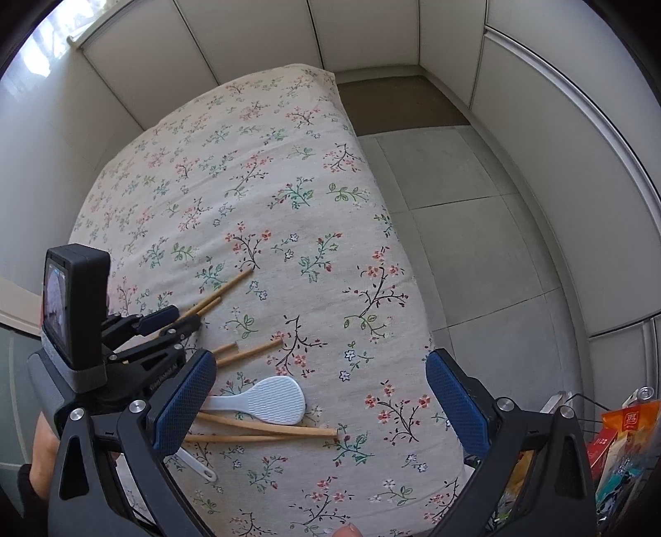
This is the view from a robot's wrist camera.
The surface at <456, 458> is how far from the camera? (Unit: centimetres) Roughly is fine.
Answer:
16 cm.
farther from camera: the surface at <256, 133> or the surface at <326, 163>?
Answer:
The surface at <256, 133>.
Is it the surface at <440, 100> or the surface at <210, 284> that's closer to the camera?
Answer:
The surface at <210, 284>.
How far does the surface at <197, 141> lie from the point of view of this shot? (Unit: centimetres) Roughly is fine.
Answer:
35 cm.
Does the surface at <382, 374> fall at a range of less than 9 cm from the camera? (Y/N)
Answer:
N.
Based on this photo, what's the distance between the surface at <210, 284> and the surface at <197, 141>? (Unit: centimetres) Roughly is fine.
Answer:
28 cm.
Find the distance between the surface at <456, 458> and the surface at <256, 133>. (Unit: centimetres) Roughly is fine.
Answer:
46 cm.
